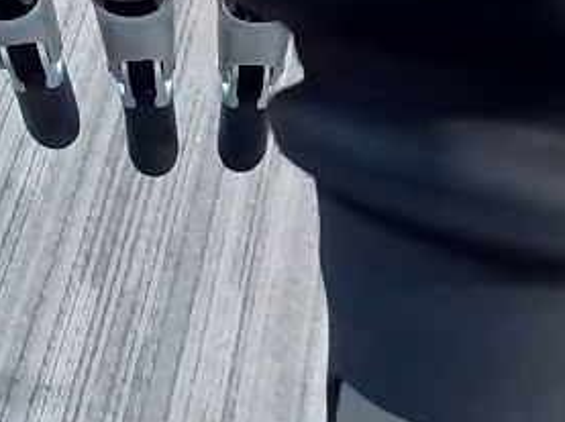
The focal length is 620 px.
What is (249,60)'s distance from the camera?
0.148 m

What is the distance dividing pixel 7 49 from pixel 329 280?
100 mm

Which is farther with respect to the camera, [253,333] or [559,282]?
[253,333]

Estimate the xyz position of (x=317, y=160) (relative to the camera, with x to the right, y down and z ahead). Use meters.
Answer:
(0.003, -0.005, 0.059)

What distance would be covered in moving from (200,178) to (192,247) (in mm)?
58

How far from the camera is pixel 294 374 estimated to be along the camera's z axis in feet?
1.558

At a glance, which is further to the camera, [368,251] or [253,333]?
[253,333]

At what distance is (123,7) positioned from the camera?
14.1cm

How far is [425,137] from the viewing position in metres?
0.052

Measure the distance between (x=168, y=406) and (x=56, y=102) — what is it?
311 millimetres

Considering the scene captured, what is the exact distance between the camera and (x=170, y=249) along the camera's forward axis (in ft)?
1.517

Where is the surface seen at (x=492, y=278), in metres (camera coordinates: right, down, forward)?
(0.019, 0.006, 0.055)

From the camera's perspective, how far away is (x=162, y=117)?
7.56 inches

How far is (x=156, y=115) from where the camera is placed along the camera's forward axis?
0.621 feet

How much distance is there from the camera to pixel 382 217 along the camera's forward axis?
0.056 meters

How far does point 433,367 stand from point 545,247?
1.7cm

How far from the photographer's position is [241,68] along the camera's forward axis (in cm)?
15.2

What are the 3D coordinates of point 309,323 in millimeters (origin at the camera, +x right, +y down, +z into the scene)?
(21, 91, 495)

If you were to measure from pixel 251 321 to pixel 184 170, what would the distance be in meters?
0.130

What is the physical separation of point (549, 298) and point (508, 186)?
0.040ft

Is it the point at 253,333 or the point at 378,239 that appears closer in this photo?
the point at 378,239
